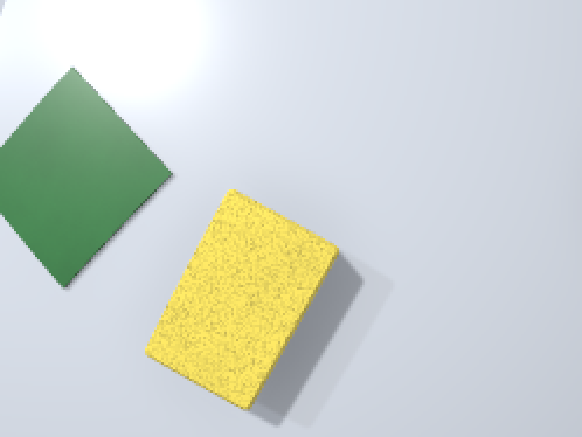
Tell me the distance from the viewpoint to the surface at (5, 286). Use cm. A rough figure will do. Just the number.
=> 31
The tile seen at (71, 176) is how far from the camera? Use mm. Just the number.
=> 302
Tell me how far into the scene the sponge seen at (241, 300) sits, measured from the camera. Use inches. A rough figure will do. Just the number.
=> 10
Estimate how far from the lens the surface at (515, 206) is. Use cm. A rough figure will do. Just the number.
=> 30
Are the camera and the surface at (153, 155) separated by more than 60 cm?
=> No.
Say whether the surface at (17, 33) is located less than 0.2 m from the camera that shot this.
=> No.
